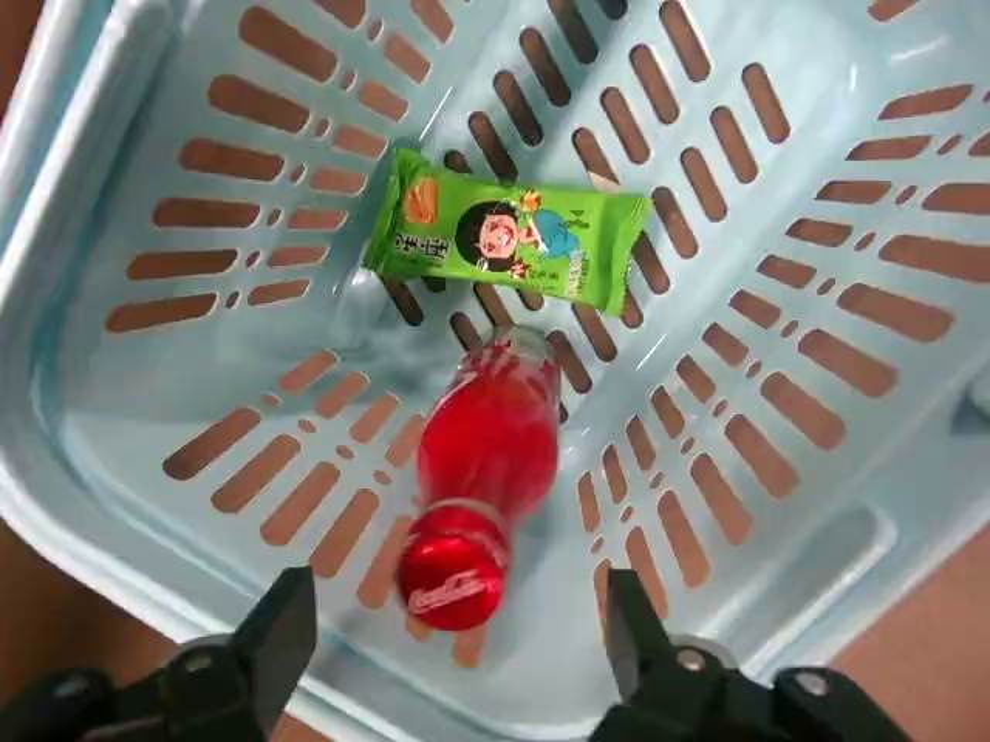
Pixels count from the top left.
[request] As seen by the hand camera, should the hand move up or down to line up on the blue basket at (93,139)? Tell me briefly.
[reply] The gripper should go up.
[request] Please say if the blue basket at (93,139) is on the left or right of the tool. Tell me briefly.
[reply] Left, as far as I can tell.
